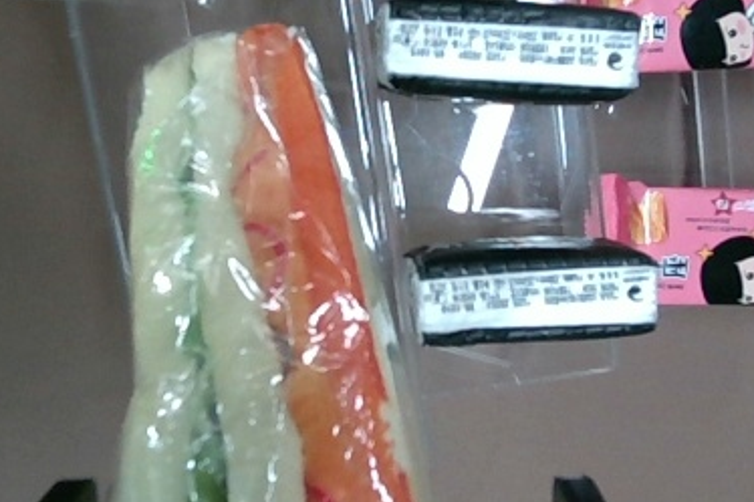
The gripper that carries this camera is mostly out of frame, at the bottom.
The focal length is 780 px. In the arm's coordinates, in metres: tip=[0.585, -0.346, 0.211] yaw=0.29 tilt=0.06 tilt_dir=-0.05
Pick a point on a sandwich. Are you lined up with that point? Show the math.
Sandwich: at (263, 361)
Where the gripper would land: (332, 485)
Offset right in the image ≈ -0.012 m
Offset up in the image ≈ 0.029 m
Image right, in the arm's axes = (cos(yaw), sin(yaw)) = (cos(0.29), sin(0.29)) = (0.958, 0.286)
Image up, in the arm's axes = (-sin(yaw), cos(yaw)) = (-0.286, 0.958)
Move = offset right × image right + offset up × image up = -0.012 × (0.958, 0.286) + 0.029 × (-0.286, 0.958) = (-0.020, 0.024) m
Goal = tip + move = (0.585, -0.346) + (-0.020, 0.024) = (0.565, -0.322) m
Distance to move = √((-0.020)² + 0.024²) = 0.031 m
Lined up (within 0.02 m)? 0.031 ≥ 0.02, so no
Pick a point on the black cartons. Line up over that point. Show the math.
Black cartons: at (505, 49)
Where the gripper would land: (332, 485)
Offset right in the image ≈ 0.050 m
Offset up in the image ≈ 0.090 m
Image right, in the arm's axes = (cos(yaw), sin(yaw)) = (cos(0.29), sin(0.29)) = (0.958, 0.286)
Image up, in the arm's axes = (-sin(yaw), cos(yaw)) = (-0.286, 0.958)
Move = offset right × image right + offset up × image up = 0.050 × (0.958, 0.286) + 0.090 × (-0.286, 0.958) = (0.022, 0.101) m
Goal = tip + move = (0.585, -0.346) + (0.022, 0.101) = (0.607, -0.245) m
Distance to move = √(0.022² + 0.101²) = 0.103 m
Lined up before the move (within 0.02 m)? 0.103 ≥ 0.02, so no
